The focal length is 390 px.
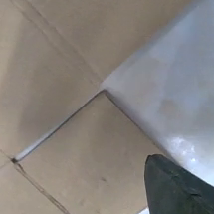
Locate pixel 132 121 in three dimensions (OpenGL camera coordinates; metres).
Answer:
(0.010, -0.006, -0.165)

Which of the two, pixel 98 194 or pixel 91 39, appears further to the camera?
pixel 98 194

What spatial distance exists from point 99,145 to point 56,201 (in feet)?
0.132

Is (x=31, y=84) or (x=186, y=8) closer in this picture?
(x=186, y=8)

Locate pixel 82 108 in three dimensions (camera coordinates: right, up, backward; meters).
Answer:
(-0.010, 0.000, -0.166)

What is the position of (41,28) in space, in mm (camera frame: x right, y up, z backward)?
(-26, 31, -153)

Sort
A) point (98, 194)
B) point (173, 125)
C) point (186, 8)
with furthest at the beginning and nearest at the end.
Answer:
point (98, 194) > point (173, 125) > point (186, 8)

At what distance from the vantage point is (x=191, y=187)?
4.24 inches

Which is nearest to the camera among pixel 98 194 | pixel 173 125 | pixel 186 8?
pixel 186 8

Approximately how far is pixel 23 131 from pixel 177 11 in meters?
0.083

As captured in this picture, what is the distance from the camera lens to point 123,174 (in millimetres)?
177

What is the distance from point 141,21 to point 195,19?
0.062 feet

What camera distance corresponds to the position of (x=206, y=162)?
16.9 cm

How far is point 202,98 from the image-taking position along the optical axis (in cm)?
15.7

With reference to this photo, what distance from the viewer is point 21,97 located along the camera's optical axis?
16.7 centimetres

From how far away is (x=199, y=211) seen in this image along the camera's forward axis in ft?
0.315

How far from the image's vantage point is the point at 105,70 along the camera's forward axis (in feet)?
0.515

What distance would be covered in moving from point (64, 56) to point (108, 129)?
3.7 cm

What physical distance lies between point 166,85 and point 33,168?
0.074 m

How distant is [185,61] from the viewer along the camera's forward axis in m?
0.151

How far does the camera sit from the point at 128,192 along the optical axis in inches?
7.12

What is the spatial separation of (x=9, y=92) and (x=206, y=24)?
84 mm
